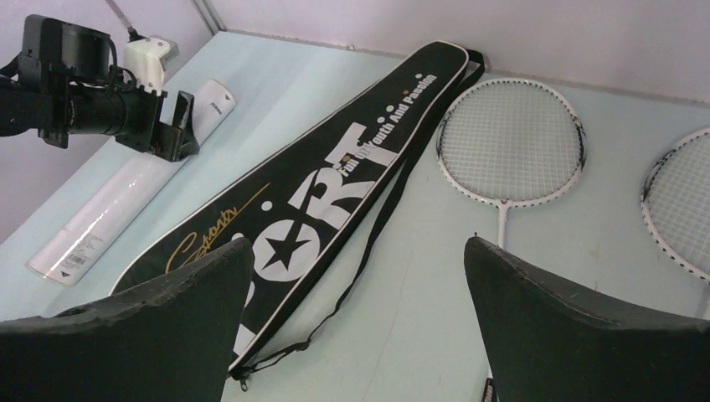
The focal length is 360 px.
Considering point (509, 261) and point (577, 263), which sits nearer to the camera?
point (509, 261)

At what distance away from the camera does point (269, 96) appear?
0.684 metres

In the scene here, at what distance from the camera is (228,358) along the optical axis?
122mm

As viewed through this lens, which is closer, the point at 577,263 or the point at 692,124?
the point at 577,263

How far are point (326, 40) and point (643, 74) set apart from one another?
55.5cm

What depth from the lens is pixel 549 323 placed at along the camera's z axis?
0.082 metres

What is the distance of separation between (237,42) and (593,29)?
0.693 m

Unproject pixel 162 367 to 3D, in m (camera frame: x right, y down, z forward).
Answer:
(-0.045, 0.038, 0.082)

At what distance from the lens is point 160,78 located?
1.551 ft

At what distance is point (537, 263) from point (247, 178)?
42.2cm

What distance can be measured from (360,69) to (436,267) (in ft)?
1.352

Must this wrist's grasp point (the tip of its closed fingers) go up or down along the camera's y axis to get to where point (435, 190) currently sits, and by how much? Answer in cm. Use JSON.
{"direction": "up", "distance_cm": 3.3}

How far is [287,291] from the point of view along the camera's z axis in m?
0.445

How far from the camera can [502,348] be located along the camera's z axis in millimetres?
110

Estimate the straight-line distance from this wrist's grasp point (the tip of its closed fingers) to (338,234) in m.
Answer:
0.327

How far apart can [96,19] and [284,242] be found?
59.2 cm

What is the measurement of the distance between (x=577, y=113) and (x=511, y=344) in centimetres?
52.6

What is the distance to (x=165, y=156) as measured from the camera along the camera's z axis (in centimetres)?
51.2

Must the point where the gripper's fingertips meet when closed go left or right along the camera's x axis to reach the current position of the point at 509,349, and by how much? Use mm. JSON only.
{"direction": "right", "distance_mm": 45}

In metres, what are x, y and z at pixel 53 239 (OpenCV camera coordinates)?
(-0.458, 0.058, 0.535)

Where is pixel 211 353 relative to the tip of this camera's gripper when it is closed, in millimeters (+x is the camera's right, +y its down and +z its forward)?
(-44, 28, -41)

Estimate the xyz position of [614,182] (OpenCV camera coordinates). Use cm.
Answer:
(32.5, -2.4, 45.1)

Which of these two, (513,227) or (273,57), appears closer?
(513,227)

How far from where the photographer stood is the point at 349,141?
0.564 metres

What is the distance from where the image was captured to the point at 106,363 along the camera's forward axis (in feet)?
0.211

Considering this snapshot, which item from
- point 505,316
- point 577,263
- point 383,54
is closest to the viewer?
point 505,316

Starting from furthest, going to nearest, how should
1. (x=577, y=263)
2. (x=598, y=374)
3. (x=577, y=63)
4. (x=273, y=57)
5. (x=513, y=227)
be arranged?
1. (x=273, y=57)
2. (x=577, y=63)
3. (x=513, y=227)
4. (x=577, y=263)
5. (x=598, y=374)
